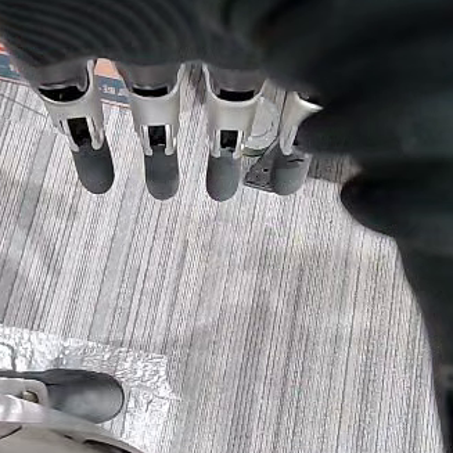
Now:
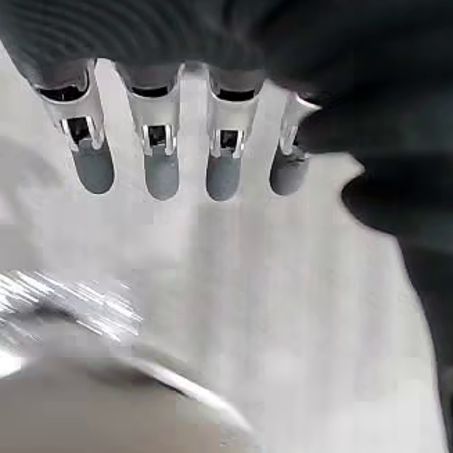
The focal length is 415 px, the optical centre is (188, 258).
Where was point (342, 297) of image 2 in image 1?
[401, 437]
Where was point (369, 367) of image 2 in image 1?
out of view
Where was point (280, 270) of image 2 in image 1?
[341, 398]
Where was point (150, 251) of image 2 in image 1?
[221, 357]
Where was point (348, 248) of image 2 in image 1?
[409, 388]
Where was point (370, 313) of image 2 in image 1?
out of view
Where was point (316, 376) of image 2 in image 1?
out of view
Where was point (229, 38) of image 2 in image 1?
on the gripper
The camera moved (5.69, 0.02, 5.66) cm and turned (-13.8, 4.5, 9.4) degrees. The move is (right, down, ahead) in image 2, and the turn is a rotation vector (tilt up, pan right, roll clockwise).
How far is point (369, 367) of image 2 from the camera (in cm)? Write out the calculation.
Same point in image 1: out of view, so can't triangulate
Estimated depth ≈ 61.9 cm
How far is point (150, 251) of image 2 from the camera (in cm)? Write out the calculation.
Same point in image 1: (221, 357)
Lens distortion: small
Without the rotation = (221, 357) rotated by (13.8, -4.5, -9.4) degrees = (195, 252)
Disparity in x = 195 - 150 = 45 px
Pixels from centre = 195 - 188 = 7 px
Depth = (focal length * move right - pixels from centre * move ahead) / disparity = (415 * 5.69 - 7 * 5.66) / 45 = (2361.35 - 39.62) / 45 = 2321.73 / 45 = 51.6 cm
